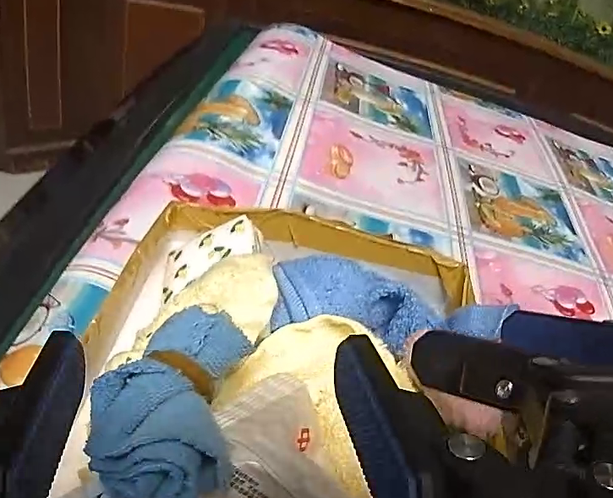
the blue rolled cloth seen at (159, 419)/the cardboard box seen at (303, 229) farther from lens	cardboard box
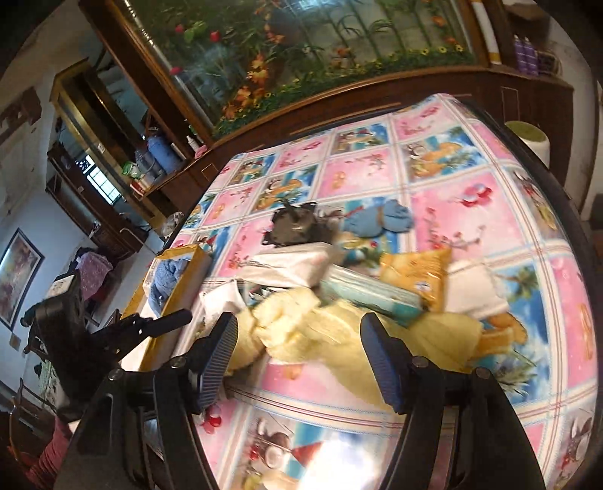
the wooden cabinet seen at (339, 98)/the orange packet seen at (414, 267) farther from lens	wooden cabinet
